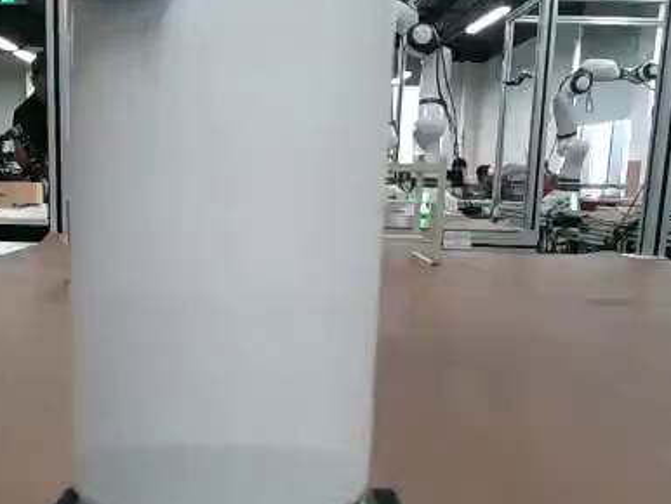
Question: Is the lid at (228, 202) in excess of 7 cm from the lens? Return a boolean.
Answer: True

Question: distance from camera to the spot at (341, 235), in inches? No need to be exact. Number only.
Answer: 4

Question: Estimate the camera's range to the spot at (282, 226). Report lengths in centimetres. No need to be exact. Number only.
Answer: 10

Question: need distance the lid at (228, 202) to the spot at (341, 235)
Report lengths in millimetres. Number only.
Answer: 19

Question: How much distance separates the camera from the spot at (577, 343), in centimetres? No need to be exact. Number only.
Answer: 60

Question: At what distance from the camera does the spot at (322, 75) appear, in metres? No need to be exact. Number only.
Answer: 0.10

